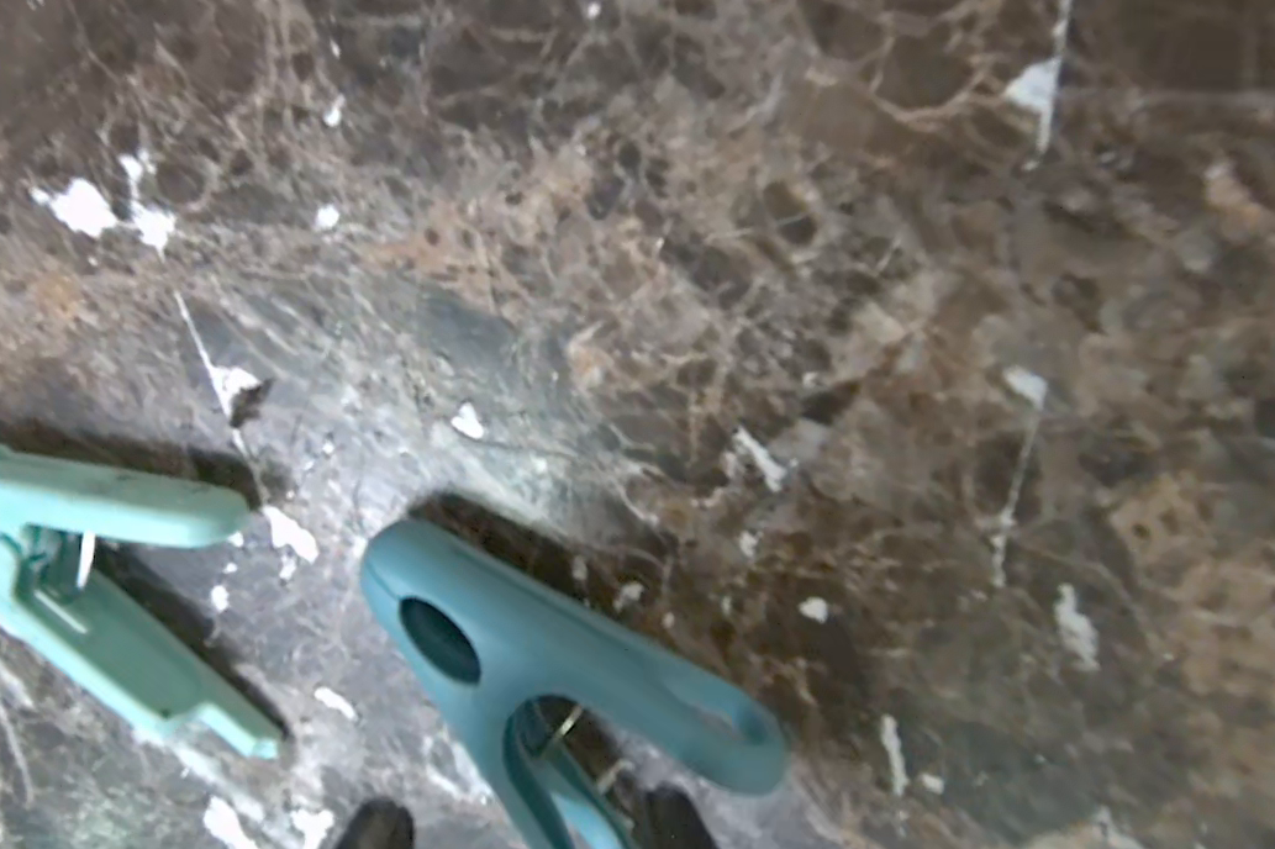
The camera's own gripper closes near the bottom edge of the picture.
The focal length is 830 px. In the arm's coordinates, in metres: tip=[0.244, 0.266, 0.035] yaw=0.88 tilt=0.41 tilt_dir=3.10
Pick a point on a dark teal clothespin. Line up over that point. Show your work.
Dark teal clothespin: at (557, 662)
Going straight down, the gripper lands at: (554, 765)
Error right in the picture: about 0.001 m
Error up in the picture: about 0.015 m
Picture right, in the arm's axes = (cos(yaw), sin(yaw)) = (cos(0.88), sin(0.88)) = (0.637, 0.771)
Picture up, in the arm's axes = (-sin(yaw), cos(yaw)) = (-0.771, 0.637)
Move = error right * picture right + error up * picture up = 0.001 * (0.637, 0.771) + 0.015 * (-0.771, 0.637) = (-0.011, 0.010) m
New position = tip + move = (0.244, 0.266) + (-0.011, 0.010) = (0.233, 0.276) m
Length of the move = sqrt((-0.011)^2 + 0.010^2) = 0.015 m
Lined up before the move (within 0.02 m)? 0.015 < 0.02, so yes
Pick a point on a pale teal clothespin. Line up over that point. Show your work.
Pale teal clothespin: at (69, 584)
Going straight down, the gripper lands at: (554, 765)
Error right in the picture: about -0.077 m
Error up in the picture: about 0.014 m
Picture right, in the arm's axes = (cos(yaw), sin(yaw)) = (cos(0.88), sin(0.88)) = (0.637, 0.771)
Picture up, in the arm's axes = (-sin(yaw), cos(yaw)) = (-0.771, 0.637)
Move = error right * picture right + error up * picture up = -0.077 * (0.637, 0.771) + 0.014 * (-0.771, 0.637) = (-0.060, -0.050) m
New position = tip + move = (0.244, 0.266) + (-0.060, -0.050) = (0.184, 0.216) m
Length of the move = sqrt((-0.060)^2 + (-0.050)^2) = 0.078 m
Lined up before the move (within 0.02 m)? 0.078 >= 0.02, so no
